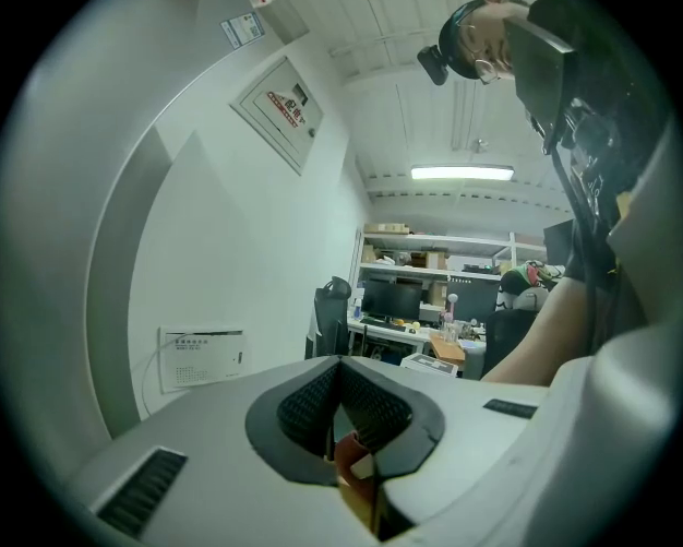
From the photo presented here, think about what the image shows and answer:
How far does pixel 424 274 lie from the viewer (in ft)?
6.534

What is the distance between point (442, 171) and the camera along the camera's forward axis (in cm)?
145.4

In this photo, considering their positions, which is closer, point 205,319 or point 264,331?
point 205,319

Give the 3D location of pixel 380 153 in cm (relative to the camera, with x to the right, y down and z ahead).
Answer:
(51.5, -159.9, 187.1)

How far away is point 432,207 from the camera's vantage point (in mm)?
2459

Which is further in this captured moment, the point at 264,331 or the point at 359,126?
the point at 359,126

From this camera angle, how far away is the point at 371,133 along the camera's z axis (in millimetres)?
1592

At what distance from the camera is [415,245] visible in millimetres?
2175

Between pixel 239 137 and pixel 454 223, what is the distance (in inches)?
118.54

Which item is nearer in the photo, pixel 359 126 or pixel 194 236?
pixel 194 236

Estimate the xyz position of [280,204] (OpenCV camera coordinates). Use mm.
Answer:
(-276, -314, 692)

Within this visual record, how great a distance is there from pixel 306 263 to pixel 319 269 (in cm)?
14.6

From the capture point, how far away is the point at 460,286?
4.317 ft

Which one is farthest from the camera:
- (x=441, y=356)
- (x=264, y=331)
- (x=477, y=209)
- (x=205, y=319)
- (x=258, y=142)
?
(x=477, y=209)

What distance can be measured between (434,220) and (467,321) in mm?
1896

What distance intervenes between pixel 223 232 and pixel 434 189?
8.749 ft

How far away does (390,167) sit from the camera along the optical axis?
82.57 inches

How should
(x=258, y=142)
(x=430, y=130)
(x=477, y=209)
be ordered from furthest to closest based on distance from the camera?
(x=477, y=209) → (x=430, y=130) → (x=258, y=142)

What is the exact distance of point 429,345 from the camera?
3.865 ft

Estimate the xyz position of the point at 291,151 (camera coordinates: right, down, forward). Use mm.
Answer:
(-243, -600, 679)

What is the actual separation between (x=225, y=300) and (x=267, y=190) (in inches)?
18.41

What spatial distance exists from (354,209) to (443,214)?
5.096 ft

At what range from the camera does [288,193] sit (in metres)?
0.722
